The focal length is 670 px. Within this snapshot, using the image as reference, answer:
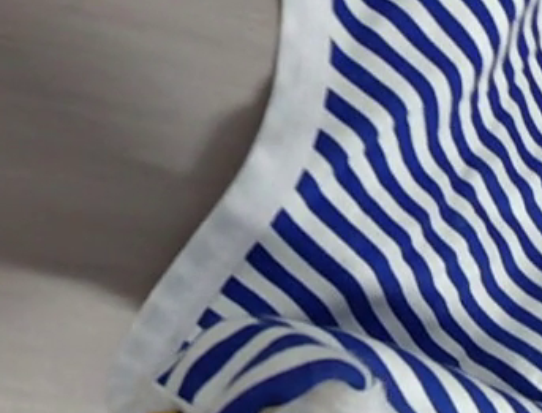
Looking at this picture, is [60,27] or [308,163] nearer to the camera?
[60,27]

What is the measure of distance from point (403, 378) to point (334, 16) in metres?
0.097

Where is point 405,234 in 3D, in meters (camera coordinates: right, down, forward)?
(0.036, 0.008, 0.174)

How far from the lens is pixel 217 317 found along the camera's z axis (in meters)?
0.157

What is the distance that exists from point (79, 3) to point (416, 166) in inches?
3.71

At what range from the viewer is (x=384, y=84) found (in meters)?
0.166

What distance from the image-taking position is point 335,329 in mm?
167

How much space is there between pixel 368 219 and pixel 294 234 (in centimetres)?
2.1

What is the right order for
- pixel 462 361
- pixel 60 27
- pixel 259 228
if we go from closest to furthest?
1. pixel 60 27
2. pixel 259 228
3. pixel 462 361

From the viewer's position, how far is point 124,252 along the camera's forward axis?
147 mm

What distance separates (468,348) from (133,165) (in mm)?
116

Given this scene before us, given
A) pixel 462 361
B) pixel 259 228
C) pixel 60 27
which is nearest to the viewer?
pixel 60 27

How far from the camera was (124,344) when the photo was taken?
0.490ft

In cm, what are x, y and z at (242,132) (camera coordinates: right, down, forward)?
(-0.7, -1.8, 15.8)

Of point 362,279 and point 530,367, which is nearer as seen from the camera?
point 362,279

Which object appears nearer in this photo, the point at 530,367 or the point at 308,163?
the point at 308,163

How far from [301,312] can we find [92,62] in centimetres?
7.8

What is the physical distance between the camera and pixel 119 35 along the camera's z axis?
0.459ft

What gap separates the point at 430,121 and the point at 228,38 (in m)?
0.059

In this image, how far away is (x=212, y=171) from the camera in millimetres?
155

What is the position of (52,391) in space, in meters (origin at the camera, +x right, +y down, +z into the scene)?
(-0.049, 0.043, 0.143)

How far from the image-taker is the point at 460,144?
0.180 m

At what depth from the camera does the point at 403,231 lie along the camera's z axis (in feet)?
0.570
